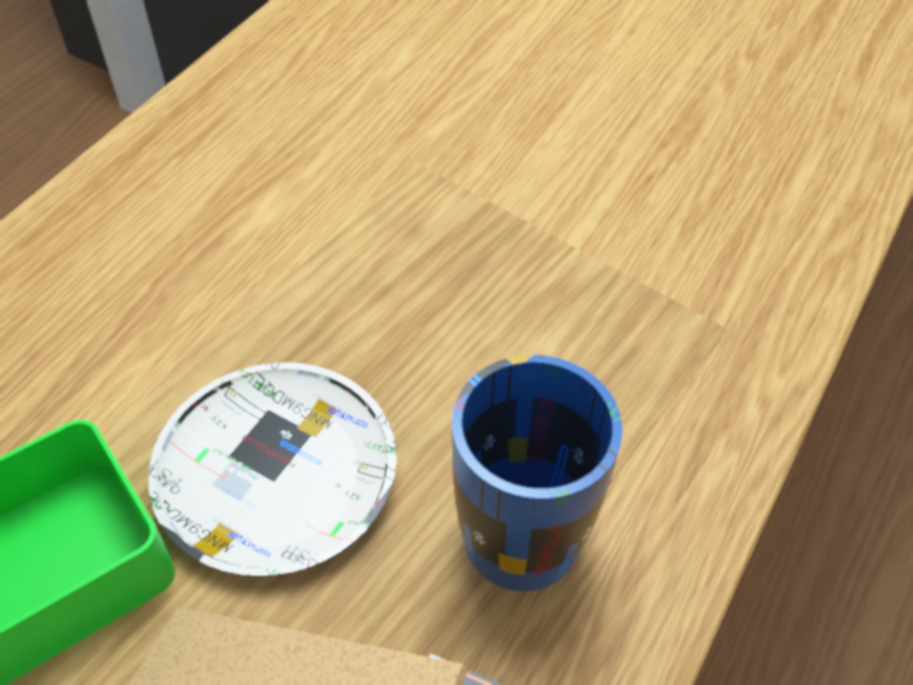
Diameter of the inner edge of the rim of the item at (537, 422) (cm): 7.6 cm
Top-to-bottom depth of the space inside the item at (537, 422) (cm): 11.8 cm
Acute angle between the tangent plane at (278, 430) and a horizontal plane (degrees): 0 degrees
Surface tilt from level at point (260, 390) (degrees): 27 degrees
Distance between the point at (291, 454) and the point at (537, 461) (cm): 15.6 cm
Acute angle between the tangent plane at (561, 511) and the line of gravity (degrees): 1 degree
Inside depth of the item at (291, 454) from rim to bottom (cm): 1.3 cm
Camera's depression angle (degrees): 52 degrees
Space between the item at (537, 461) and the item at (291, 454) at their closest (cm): 4.5 cm
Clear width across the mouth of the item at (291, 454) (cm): 14.1 cm
